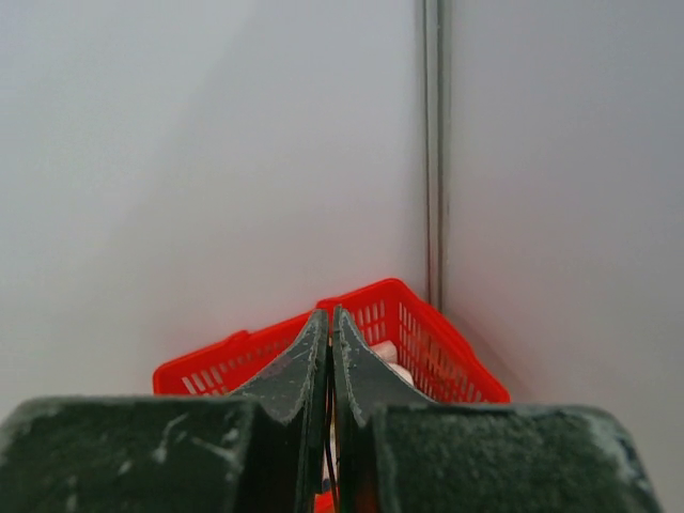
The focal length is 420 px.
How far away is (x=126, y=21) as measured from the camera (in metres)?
0.447

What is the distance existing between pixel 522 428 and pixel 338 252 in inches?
26.48

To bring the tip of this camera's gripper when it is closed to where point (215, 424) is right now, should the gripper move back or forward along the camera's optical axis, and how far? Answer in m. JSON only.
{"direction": "back", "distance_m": 0.117}

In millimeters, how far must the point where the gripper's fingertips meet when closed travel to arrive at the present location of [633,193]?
363

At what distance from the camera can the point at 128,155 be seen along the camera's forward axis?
20.23 inches

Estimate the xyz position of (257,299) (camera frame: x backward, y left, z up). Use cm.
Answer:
(-69.0, 14.0, -6.6)

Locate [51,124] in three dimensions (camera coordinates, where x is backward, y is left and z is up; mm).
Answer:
(-469, 329, 153)

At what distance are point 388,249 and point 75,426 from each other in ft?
2.349

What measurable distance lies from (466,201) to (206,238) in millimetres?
389

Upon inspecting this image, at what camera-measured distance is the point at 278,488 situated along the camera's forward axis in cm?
4.3

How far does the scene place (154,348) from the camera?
663 millimetres

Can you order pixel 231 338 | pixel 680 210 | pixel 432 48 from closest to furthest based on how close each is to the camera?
pixel 680 210 < pixel 432 48 < pixel 231 338

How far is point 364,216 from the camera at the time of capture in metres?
0.686

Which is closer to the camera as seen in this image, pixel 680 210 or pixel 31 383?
pixel 680 210

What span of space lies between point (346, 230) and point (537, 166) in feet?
1.006

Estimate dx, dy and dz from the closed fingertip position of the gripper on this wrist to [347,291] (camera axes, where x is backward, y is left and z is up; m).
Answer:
(-0.605, -0.014, -0.036)

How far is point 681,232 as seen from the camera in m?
0.348

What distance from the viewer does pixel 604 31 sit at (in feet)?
1.185

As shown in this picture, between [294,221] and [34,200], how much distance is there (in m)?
0.332

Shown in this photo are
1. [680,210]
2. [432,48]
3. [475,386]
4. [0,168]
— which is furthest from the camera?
[475,386]

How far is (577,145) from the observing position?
0.420 meters

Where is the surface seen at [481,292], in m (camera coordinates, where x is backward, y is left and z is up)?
(-0.661, -0.221, -0.051)

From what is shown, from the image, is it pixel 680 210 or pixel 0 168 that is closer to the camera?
pixel 680 210

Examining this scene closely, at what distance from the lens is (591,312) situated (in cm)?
46.2

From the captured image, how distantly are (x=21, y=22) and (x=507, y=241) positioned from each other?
60.6 centimetres

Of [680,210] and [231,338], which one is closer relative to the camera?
[680,210]

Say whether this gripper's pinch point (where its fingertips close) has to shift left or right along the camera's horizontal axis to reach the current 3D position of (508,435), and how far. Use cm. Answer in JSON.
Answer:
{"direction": "right", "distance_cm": 1.7}
